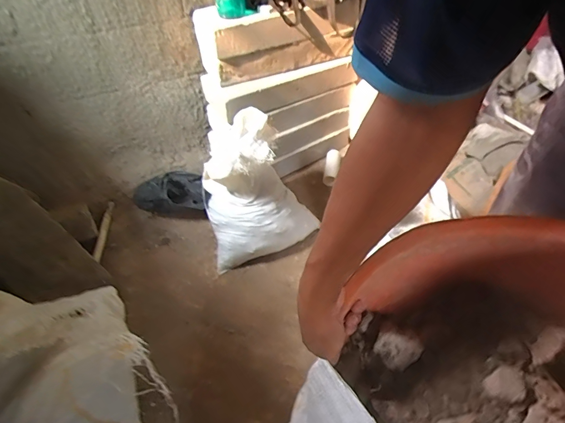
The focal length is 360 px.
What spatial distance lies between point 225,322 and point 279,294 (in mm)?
178

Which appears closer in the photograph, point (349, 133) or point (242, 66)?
point (242, 66)

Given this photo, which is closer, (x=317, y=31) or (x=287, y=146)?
(x=317, y=31)

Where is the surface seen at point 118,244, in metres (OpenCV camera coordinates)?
(-0.538, 0.108, 1.185)

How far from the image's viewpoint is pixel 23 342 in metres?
0.569

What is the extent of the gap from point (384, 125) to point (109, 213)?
1.143 m

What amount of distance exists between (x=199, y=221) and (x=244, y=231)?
0.266 meters

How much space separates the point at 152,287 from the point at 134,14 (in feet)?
2.615

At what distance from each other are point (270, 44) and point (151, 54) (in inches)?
14.66

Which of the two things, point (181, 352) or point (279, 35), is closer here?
point (181, 352)

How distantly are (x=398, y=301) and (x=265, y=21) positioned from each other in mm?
934

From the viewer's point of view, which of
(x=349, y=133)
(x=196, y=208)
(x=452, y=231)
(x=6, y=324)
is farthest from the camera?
(x=349, y=133)

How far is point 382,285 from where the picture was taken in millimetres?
515

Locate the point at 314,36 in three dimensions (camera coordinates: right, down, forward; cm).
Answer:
(10.5, -57.5, 118.5)

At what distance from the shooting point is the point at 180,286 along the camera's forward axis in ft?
3.644

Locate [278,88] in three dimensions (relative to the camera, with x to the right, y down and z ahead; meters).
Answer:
(-0.013, -0.421, 1.234)

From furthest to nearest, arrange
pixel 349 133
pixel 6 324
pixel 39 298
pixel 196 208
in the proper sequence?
pixel 349 133, pixel 196 208, pixel 39 298, pixel 6 324

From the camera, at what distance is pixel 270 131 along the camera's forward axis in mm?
1166

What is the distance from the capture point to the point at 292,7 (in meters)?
1.092

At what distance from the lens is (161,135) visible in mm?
1350

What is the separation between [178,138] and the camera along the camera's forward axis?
4.576 ft

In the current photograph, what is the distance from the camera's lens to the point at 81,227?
43.23 inches

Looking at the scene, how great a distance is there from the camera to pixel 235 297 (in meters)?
1.093
